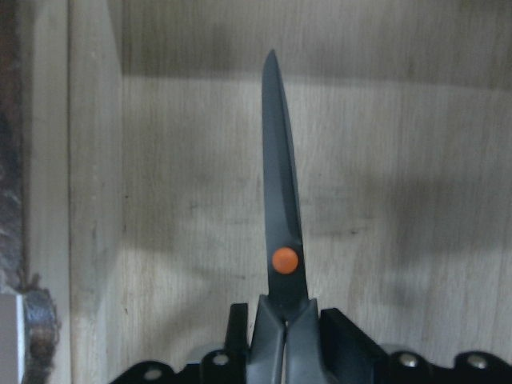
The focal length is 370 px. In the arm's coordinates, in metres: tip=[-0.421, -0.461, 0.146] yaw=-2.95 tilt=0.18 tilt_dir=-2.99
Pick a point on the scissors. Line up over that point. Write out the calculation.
Scissors: at (280, 200)
Going straight down, the gripper lands at: (286, 326)
Gap right in the picture: about -0.005 m
Gap up in the picture: about 0.056 m
Picture right, in the arm's axes = (cos(yaw), sin(yaw)) = (cos(-2.95), sin(-2.95)) = (-0.982, -0.190)
Picture up, in the arm's axes = (-sin(yaw), cos(yaw)) = (0.190, -0.982)
Move = gap right * picture right + gap up * picture up = -0.005 * (-0.982, -0.190) + 0.056 * (0.190, -0.982) = (0.016, -0.054) m
Target = tip + move = (-0.421, -0.461) + (0.016, -0.054) = (-0.405, -0.515) m
Distance to move = sqrt(0.016^2 + (-0.054)^2) = 0.056 m
Lined up before the move (within 0.02 m)? 0.056 >= 0.02, so no
